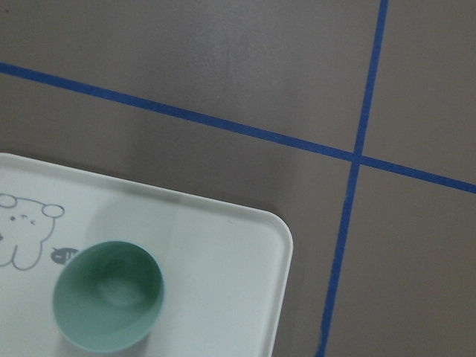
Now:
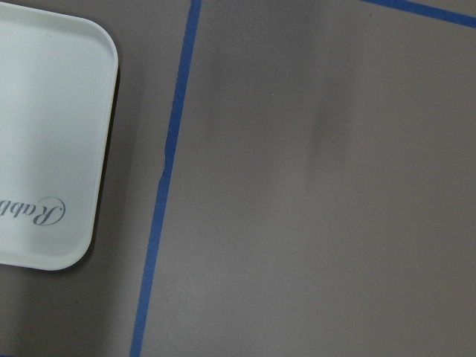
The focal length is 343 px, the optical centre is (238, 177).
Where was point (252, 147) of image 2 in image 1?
[398, 322]
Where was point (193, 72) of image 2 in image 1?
[348, 254]
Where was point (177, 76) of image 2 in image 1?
[335, 257]
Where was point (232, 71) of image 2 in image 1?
[380, 253]
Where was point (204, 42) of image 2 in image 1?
[357, 228]
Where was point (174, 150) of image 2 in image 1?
[332, 326]
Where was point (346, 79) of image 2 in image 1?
[470, 260]
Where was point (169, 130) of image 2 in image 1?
[328, 307]
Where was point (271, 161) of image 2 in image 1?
[414, 334]
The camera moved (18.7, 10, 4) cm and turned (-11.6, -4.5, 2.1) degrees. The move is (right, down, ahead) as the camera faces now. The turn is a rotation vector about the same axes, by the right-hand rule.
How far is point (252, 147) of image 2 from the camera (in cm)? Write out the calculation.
Match in image 1: (398, 322)
Lens distortion: small
Without the rotation = (398, 322) rotated by (11.6, 4.5, -2.1) degrees = (425, 244)
Disparity in x = 425 - 252 = 173 px
Pixels from centre = 425 - 238 = 187 px
Depth = (focal length * move right - pixels from centre * move ahead) / disparity = (343 * 18.7 - 187 * 4) / 173 = (6414.1 - 748) / 173 = 5666.1 / 173 = 32.8 cm
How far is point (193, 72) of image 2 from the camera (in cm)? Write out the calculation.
Match in image 1: (348, 254)
Lens distortion: small
Without the rotation = (348, 254) rotated by (11.6, 4.5, -2.1) degrees = (377, 180)
Disparity in x = 377 - 193 = 184 px
Pixels from centre = 377 - 238 = 139 px
Depth = (focal length * move right - pixels from centre * move ahead) / disparity = (343 * 18.7 - 139 * 4) / 184 = (6414.1 - 556) / 184 = 5858.1 / 184 = 31.8 cm
